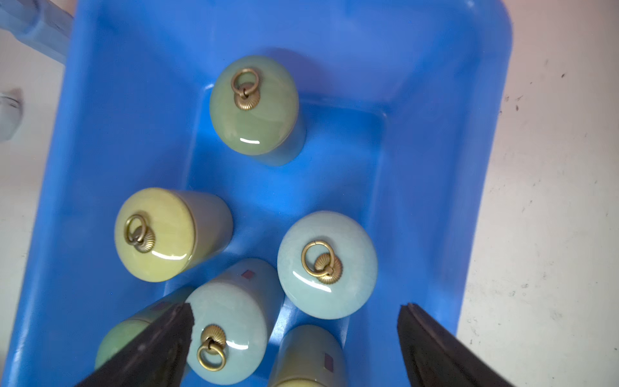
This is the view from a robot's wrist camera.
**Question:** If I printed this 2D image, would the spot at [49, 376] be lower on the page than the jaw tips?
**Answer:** yes

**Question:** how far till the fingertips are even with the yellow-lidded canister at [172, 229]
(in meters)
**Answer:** 0.092 m

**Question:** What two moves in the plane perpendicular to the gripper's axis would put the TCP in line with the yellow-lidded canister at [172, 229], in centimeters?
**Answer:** left 11.1 cm / down 2.2 cm

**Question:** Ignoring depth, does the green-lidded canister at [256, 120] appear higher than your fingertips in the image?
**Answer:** yes

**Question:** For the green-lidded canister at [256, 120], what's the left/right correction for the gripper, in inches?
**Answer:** left 1.5 in

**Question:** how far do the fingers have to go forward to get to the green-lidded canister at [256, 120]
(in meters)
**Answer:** 0.127 m

